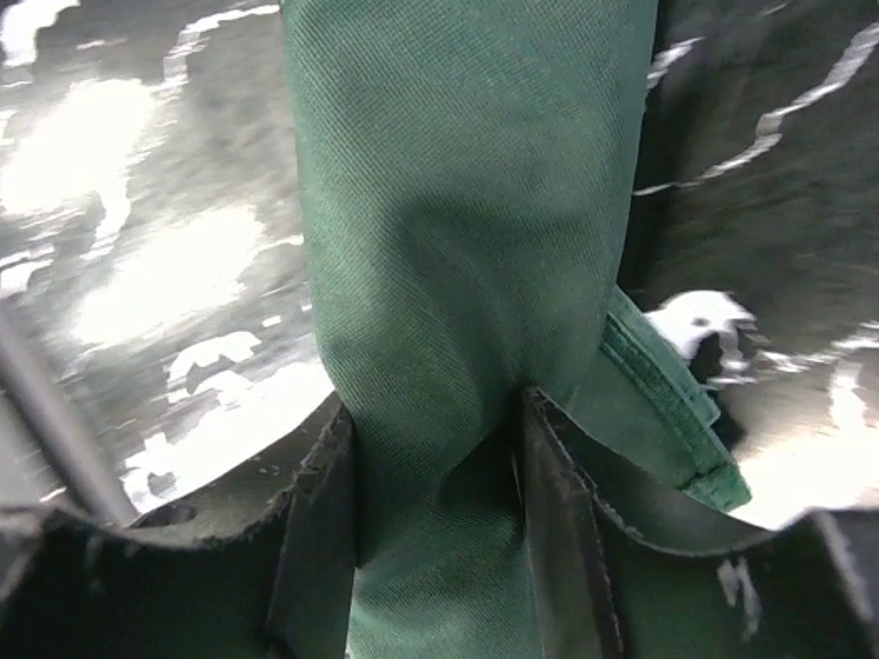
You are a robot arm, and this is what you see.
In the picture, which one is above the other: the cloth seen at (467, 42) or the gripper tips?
The cloth seen at (467, 42).
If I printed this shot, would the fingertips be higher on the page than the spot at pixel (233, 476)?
Yes.
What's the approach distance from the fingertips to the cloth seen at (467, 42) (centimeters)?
1.2 cm.
